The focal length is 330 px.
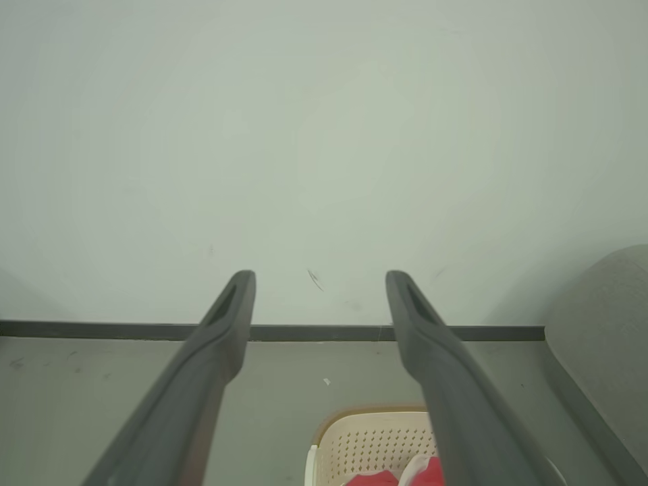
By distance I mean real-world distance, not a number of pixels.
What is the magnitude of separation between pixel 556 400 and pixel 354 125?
67.9 cm

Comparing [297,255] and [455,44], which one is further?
[297,255]

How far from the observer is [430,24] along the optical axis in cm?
45.5

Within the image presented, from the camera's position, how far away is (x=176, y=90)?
0.49 m

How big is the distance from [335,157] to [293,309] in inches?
13.74

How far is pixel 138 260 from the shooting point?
647mm

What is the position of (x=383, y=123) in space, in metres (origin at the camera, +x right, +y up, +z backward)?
(0.096, 0.192, -0.526)

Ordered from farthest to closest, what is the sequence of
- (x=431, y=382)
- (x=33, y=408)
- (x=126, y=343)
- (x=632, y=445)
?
(x=126, y=343) > (x=33, y=408) > (x=632, y=445) > (x=431, y=382)

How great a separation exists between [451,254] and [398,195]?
0.583 feet

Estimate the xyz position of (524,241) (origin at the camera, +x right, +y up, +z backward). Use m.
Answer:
(0.403, 0.002, -0.654)

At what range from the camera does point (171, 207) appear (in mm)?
591

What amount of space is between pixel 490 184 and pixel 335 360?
46.8 cm

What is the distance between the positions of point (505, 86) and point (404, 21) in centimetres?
18.9

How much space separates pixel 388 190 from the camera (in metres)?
0.59

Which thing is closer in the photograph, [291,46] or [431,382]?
[431,382]

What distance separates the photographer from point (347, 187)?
0.58 m

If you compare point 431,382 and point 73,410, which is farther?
point 73,410

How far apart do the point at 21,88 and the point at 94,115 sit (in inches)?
4.38

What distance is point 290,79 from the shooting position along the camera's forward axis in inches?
19.28

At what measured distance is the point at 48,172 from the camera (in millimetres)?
549

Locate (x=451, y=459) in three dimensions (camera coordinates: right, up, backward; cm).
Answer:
(2.5, -4.3, -6.5)

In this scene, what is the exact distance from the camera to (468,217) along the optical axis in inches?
24.44

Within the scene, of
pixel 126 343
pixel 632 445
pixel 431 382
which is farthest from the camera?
pixel 126 343
